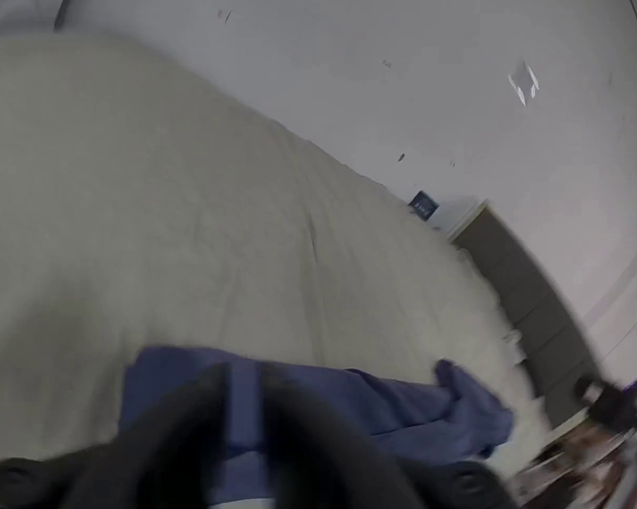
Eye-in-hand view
What's the camera's distance to the spot at x=224, y=74 (centimetres)?
Answer: Approximately 96.8 cm.
Is the camera closer to the spot at x=262, y=333 than to the spot at x=292, y=182? Return a boolean.
Answer: true
Measure the spot at x=262, y=333 to the spot at x=446, y=211, straight line. Give it in centimetres.
Answer: Around 159.5 cm, point to point.
Does the spot at x=492, y=195 or the spot at x=63, y=110 sit farther from the camera?
Answer: I'd go with the spot at x=492, y=195.
